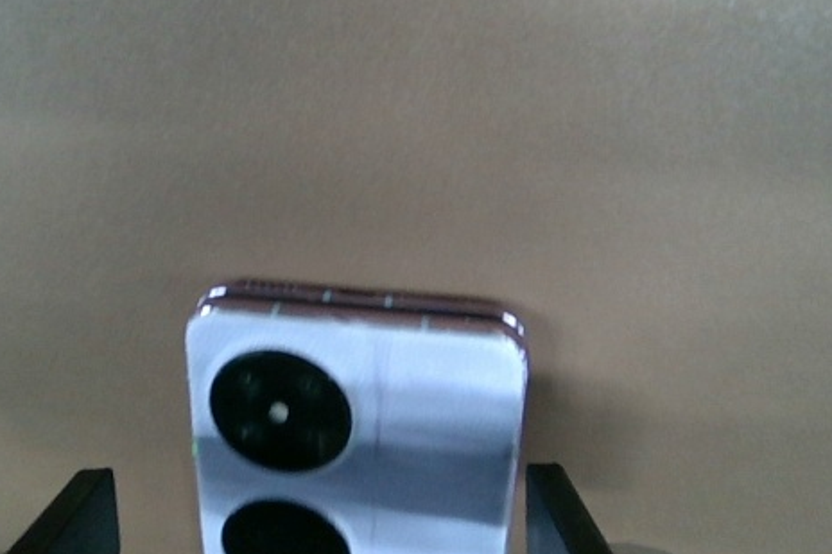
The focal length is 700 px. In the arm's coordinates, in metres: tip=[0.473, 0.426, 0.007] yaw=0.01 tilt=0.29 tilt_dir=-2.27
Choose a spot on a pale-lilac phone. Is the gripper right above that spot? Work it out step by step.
Pale-lilac phone: at (359, 481)
Going straight down, the gripper lands at: (322, 477)
Offset right in the picture ≈ 0.011 m
Offset up in the picture ≈ 0.008 m
Picture right, in the arm's axes = (cos(yaw), sin(yaw)) = (cos(0.01), sin(0.01)) = (1.000, 0.010)
Picture up, in the arm's axes = (-sin(yaw), cos(yaw)) = (-0.010, 1.000)
Move = offset right · picture right + offset up · picture up = 0.011 · (1.000, 0.010) + 0.008 · (-0.010, 1.000) = (0.011, 0.008) m
New position = tip + move = (0.473, 0.426) + (0.011, 0.008) = (0.484, 0.434) m
Length of the move = √(0.011² + 0.008²) = 0.014 m
Lined up (within 0.02 m)? 0.014 < 0.02, so yes
